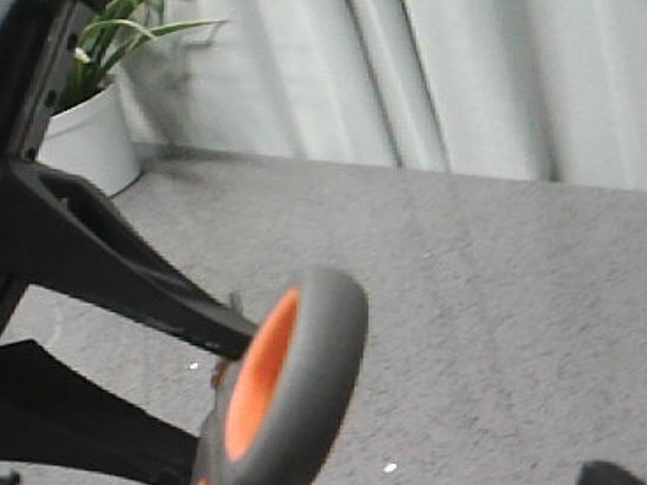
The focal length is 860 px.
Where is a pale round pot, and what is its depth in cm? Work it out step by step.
Pixel: (87, 143)
Edge pixels: (70, 110), (117, 191)
Size in the image = sqrt((117 - 70)^2 + (191 - 110)^2) = 94 px
Actual size ≈ 12.3 cm
Distance from the camera = focal length * actual size / size in the image = 860 * 12.3 / 94 = 112.5 cm
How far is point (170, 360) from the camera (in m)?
0.742
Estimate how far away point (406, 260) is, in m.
0.748
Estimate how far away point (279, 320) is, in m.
0.152
